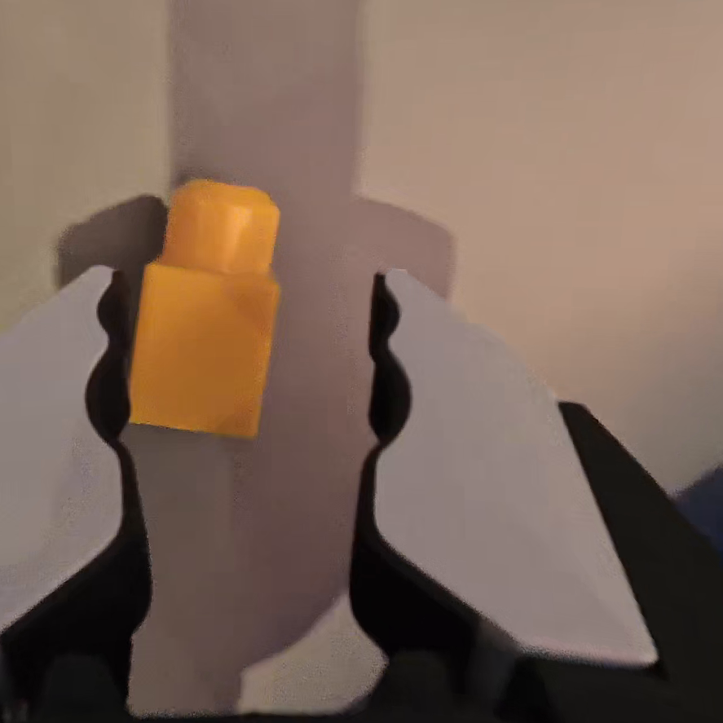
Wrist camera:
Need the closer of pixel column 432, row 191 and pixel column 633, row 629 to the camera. Pixel column 633, row 629
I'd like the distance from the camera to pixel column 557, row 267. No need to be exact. 0.19 metres
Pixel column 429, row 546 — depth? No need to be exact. 0.08 metres
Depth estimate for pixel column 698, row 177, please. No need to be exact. 0.19 metres
